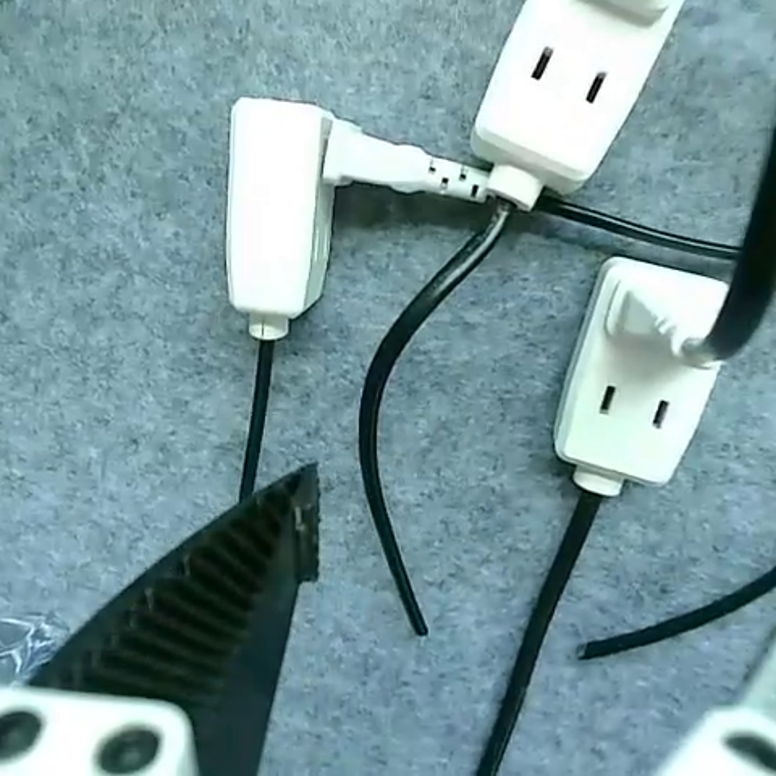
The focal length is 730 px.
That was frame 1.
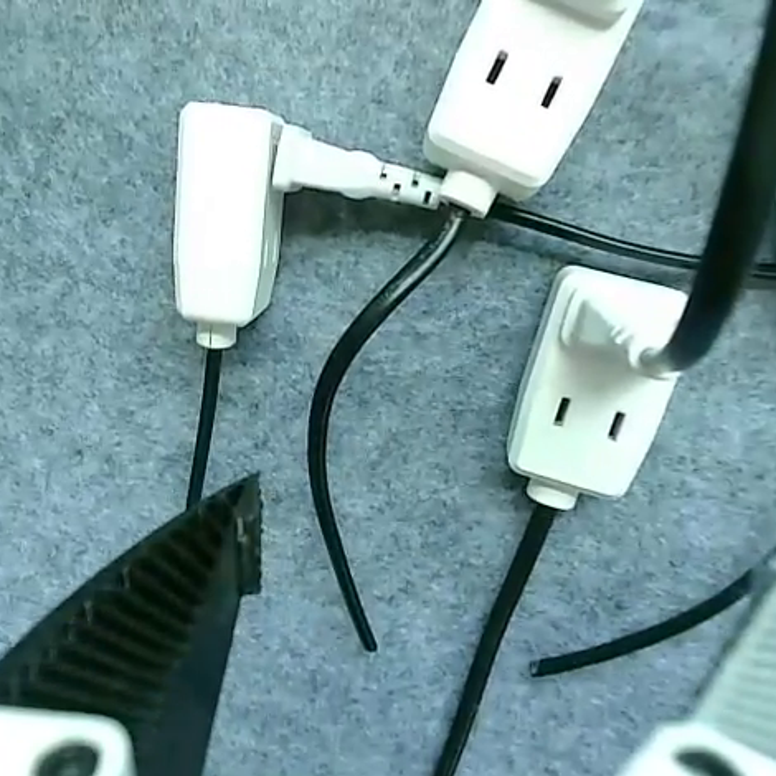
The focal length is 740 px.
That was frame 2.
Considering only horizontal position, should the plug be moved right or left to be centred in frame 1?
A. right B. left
B
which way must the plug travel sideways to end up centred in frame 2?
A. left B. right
A
